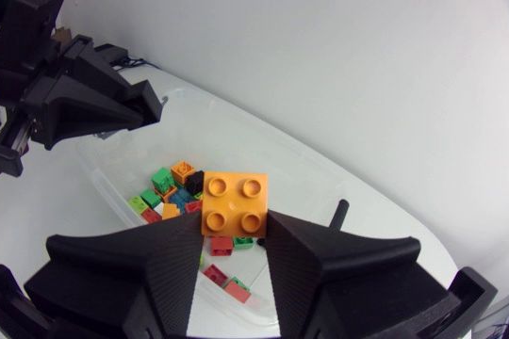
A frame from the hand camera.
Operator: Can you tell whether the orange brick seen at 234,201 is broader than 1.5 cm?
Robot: Yep.
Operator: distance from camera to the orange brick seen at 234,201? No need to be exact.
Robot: Close to 0.09 m.
